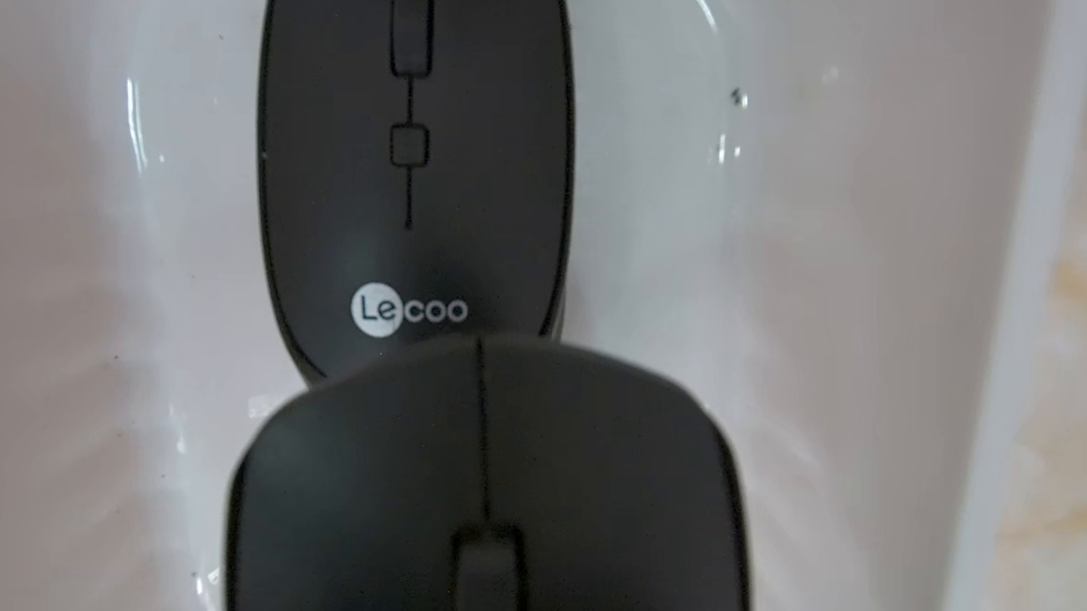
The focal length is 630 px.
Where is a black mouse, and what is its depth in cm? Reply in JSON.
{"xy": [418, 41], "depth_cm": 10.7}
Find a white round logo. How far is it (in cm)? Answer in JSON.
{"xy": [381, 309], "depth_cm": 11.4}
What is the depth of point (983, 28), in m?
0.08
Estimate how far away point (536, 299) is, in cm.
11.6
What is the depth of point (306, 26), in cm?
10.9
